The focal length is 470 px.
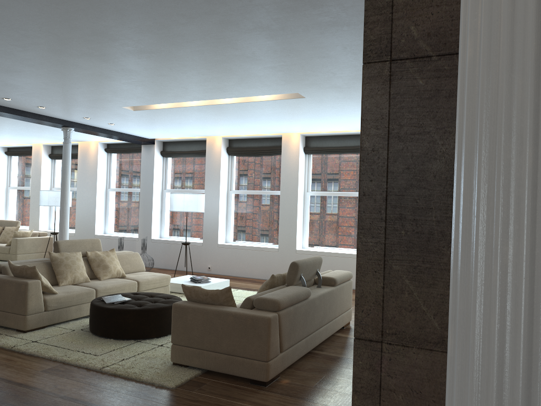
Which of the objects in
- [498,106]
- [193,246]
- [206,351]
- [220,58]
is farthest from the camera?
[193,246]

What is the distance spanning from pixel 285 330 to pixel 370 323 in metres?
2.59

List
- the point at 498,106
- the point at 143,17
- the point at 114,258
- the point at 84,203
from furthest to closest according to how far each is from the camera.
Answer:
1. the point at 84,203
2. the point at 114,258
3. the point at 143,17
4. the point at 498,106

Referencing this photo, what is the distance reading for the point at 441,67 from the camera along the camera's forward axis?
161 centimetres

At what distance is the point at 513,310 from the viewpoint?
0.39 meters

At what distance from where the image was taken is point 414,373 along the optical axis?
5.31 ft

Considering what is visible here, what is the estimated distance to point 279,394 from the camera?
12.3 feet

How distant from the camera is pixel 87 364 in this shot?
420cm

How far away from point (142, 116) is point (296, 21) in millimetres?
4907

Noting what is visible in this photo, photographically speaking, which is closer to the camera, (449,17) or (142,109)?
(449,17)

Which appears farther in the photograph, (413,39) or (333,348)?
(333,348)

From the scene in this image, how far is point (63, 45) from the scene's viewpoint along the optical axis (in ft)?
14.9

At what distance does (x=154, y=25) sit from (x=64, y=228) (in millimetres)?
6116

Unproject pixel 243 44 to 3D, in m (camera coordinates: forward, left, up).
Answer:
(4.35, 0.25, 1.47)

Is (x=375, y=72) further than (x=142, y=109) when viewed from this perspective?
No

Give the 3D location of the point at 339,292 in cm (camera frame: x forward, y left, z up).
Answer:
(564, -84, -107)

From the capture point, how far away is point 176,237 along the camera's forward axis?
434 inches

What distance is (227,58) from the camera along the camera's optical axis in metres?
4.77

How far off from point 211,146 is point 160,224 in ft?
7.89

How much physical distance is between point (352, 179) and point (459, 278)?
9024mm

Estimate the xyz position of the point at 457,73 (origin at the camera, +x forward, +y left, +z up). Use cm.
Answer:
(158, -63, 44)

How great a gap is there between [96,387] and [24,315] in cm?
195

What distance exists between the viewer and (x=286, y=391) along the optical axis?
12.5ft
